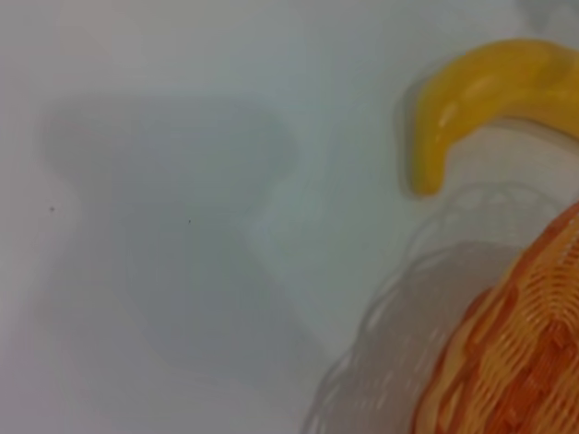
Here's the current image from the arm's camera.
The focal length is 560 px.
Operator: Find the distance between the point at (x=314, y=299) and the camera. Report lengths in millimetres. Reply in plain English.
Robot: It's 265 millimetres away.
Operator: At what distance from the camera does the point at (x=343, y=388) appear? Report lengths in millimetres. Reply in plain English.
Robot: Depth: 251 millimetres.
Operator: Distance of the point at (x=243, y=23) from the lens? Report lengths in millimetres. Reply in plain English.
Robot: The camera is 317 millimetres from the point at (x=243, y=23).
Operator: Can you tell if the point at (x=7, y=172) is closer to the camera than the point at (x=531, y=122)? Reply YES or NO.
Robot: YES
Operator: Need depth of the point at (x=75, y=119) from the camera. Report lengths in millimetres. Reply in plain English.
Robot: Somewhere near 269 millimetres.
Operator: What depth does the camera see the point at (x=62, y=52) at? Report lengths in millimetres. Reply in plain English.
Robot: Somewhere near 280 millimetres.
